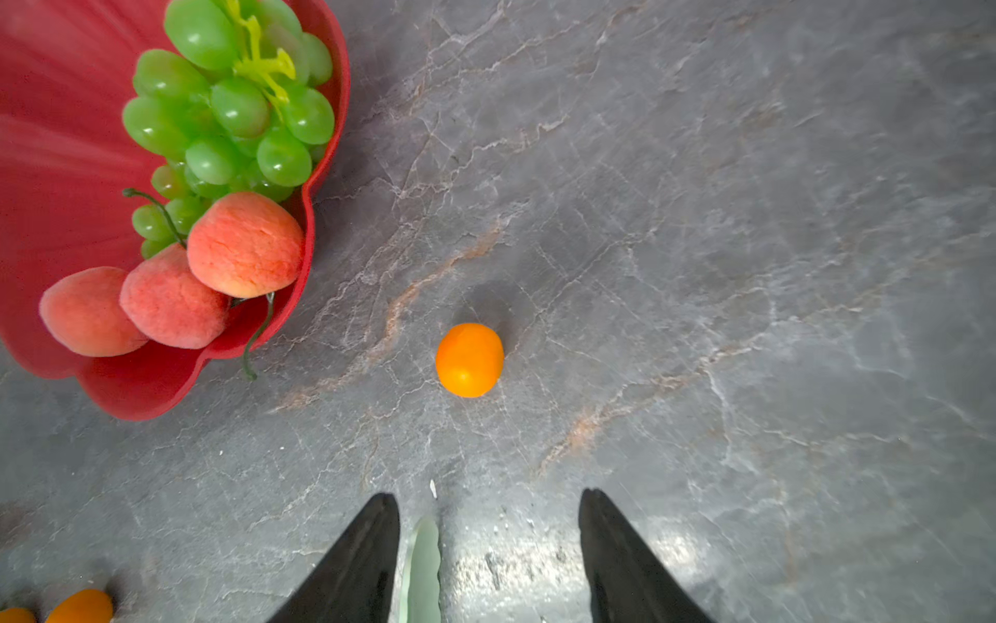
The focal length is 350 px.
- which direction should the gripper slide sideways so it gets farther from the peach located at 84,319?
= right
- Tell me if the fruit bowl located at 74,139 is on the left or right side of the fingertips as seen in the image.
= left
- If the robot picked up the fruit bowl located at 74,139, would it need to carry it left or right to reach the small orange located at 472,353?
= right
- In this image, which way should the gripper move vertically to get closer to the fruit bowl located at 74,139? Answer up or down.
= up
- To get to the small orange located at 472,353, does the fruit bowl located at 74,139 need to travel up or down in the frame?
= down
